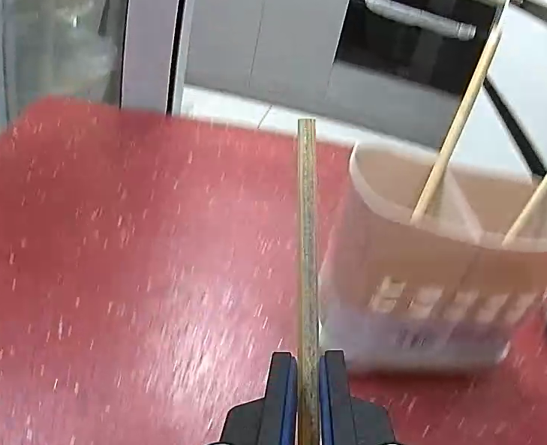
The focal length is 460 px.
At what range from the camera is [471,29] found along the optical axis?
5.396 ft

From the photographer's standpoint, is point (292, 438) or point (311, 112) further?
point (311, 112)

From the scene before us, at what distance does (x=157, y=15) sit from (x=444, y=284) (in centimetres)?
46.1

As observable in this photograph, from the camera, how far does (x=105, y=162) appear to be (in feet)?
1.51

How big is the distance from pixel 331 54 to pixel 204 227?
1.67 m

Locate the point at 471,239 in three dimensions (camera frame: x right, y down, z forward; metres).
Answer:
(0.103, 0.008, 0.226)

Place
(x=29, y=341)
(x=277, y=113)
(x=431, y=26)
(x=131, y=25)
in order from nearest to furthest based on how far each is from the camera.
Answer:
(x=29, y=341) < (x=131, y=25) < (x=431, y=26) < (x=277, y=113)

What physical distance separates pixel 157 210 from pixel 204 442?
8.86 inches

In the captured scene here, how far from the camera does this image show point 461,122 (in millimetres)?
286

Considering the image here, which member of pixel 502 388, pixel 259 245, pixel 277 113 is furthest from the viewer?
pixel 277 113

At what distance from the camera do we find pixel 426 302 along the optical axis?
0.847 ft

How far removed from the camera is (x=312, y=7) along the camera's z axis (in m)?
1.78

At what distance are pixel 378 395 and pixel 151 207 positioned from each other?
25.5cm

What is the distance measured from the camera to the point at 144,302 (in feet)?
1.06

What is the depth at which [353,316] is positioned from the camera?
27.3cm

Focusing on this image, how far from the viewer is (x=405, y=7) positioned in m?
1.68

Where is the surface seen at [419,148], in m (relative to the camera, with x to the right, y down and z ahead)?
(0.656, -0.340, 2.003)

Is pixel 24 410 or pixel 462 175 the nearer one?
pixel 24 410

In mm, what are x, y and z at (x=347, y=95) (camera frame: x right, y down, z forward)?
(315, -557, 1960)

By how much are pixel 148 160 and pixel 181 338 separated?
0.24 metres

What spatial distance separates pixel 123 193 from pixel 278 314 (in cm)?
19.5

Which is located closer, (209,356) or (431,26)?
(209,356)

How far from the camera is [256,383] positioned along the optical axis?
0.28 m
